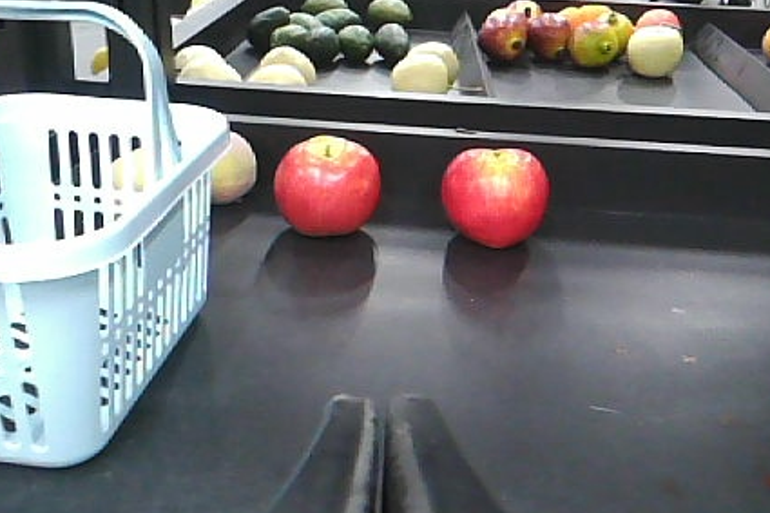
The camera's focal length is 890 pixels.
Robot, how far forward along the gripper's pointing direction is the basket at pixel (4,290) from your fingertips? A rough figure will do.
0.32 m
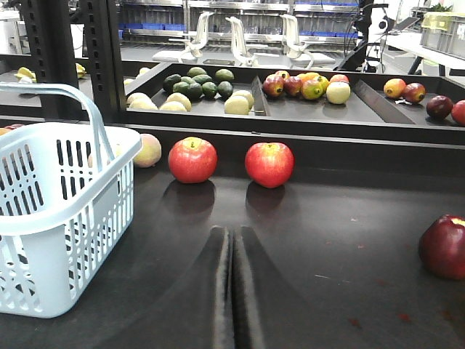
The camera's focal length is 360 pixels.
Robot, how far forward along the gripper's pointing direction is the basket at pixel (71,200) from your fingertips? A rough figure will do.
0.23 m
